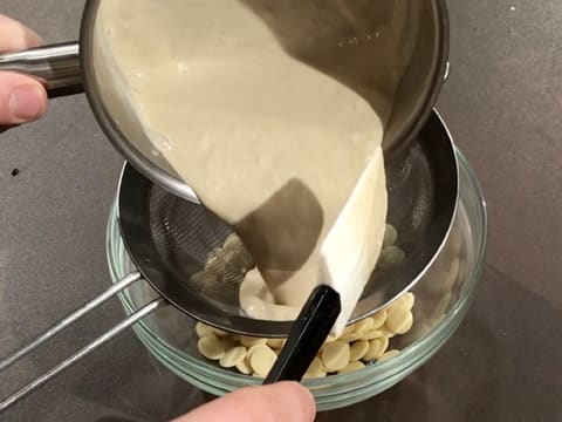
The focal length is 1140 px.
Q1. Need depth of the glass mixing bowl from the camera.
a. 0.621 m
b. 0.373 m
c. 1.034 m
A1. a

